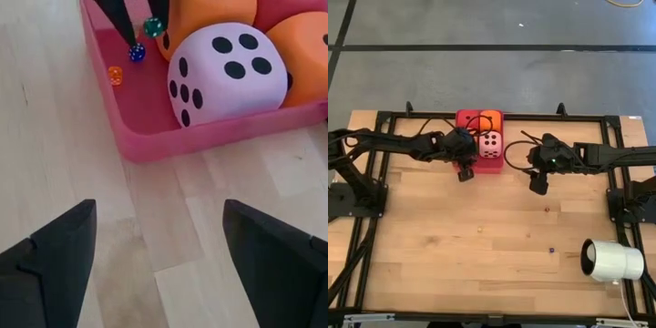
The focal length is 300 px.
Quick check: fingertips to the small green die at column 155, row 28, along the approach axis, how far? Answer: 20.8 centimetres in the pointing direction.
